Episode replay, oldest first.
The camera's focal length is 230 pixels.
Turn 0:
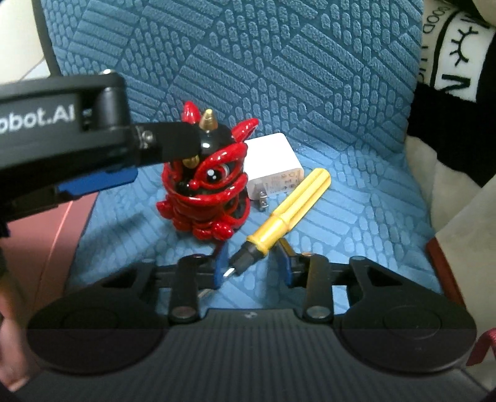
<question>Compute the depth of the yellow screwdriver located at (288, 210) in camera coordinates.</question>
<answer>approximately 7.3 inches</answer>
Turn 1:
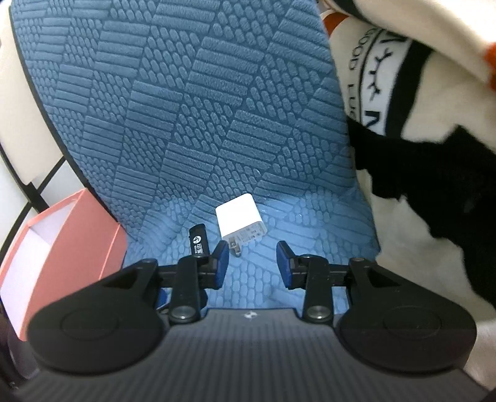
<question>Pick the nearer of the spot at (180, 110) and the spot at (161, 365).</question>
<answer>the spot at (161, 365)</answer>
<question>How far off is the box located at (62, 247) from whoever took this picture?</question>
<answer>approximately 8.7 inches</answer>
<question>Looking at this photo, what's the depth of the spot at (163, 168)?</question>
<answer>approximately 11.4 inches</answer>
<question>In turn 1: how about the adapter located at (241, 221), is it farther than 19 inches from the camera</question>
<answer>no</answer>
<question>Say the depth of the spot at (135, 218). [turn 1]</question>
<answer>approximately 13.2 inches</answer>
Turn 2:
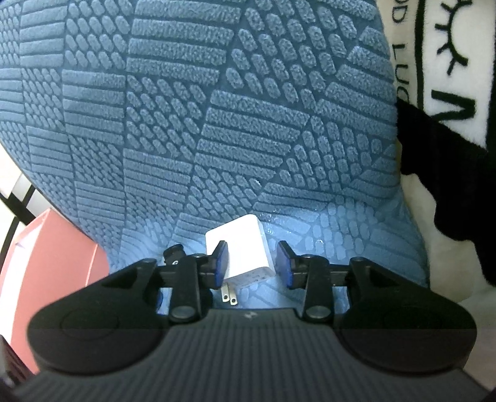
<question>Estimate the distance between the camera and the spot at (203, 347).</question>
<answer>approximately 1.7 inches</answer>
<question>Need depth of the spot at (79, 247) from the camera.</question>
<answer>approximately 9.6 inches</answer>
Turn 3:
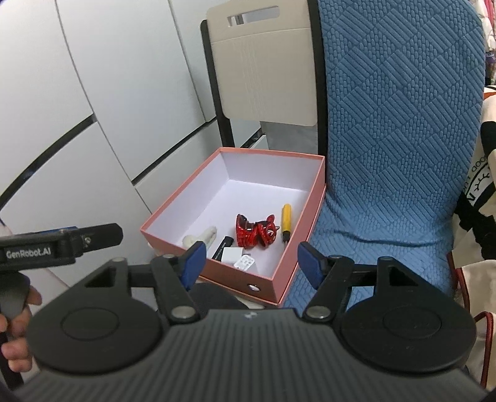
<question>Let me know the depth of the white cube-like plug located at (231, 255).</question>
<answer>approximately 16.1 inches</answer>
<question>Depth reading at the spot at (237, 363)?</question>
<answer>approximately 1.5 inches</answer>
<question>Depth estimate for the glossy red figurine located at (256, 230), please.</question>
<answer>approximately 18.1 inches</answer>
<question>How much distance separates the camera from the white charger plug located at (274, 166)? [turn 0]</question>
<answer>approximately 7.8 inches</answer>
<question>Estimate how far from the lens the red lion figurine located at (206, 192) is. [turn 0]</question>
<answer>approximately 5.8 inches</answer>
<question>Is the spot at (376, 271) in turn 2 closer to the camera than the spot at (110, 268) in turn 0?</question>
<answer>yes</answer>
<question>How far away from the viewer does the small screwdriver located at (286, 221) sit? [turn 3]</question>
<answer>approximately 20.0 inches</answer>
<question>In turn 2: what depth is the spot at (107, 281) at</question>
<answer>approximately 2.6 inches</answer>
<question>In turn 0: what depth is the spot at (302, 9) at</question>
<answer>approximately 5.7 inches</answer>
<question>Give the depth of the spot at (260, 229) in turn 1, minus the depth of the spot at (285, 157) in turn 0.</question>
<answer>2.3 inches</answer>
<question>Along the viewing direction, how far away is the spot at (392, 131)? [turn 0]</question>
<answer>approximately 8.2 inches</answer>
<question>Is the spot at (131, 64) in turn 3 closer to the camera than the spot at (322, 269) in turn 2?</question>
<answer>no</answer>
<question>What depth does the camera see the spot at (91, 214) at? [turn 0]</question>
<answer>approximately 9.1 inches</answer>
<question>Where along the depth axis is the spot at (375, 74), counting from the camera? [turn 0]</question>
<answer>approximately 6.8 inches</answer>
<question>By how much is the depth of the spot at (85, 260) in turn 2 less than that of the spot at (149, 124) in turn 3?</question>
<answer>14.4 inches</answer>
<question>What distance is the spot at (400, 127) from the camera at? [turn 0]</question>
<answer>approximately 8.1 inches</answer>
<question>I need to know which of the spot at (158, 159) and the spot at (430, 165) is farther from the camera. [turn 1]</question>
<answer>the spot at (158, 159)</answer>
